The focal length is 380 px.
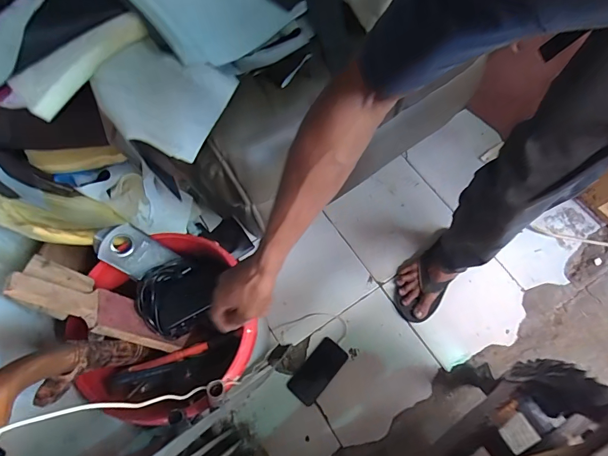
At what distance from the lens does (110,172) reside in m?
0.845

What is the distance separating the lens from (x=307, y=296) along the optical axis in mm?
982

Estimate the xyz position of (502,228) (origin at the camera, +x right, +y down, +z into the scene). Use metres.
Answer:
(0.304, 0.001, 0.587)

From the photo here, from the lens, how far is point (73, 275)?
0.614 m

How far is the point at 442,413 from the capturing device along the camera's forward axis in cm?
88.9

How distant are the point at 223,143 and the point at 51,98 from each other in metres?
0.249

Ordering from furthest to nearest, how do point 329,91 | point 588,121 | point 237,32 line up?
point 237,32 > point 588,121 > point 329,91

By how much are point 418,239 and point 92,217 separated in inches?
30.88

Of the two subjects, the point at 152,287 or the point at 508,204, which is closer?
the point at 508,204

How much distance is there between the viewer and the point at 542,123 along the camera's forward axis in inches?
20.39

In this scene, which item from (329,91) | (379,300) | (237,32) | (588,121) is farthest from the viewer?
(379,300)

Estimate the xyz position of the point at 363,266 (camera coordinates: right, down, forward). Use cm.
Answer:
(15.5, 10.1, 100.4)

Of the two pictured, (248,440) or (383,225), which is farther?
(383,225)

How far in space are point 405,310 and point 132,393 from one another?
0.624 metres

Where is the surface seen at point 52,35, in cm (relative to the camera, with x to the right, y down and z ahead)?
(-34.6, -26.5, 52.8)

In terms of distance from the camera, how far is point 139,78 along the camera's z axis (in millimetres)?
541

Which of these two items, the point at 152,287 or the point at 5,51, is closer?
the point at 5,51

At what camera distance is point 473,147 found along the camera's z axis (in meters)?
1.119

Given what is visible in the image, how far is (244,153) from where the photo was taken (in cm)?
69.4

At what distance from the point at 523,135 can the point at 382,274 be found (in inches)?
20.98

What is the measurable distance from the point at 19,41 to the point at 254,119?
340mm

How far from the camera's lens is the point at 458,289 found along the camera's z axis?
96.7cm

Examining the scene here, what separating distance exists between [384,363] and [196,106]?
2.324ft
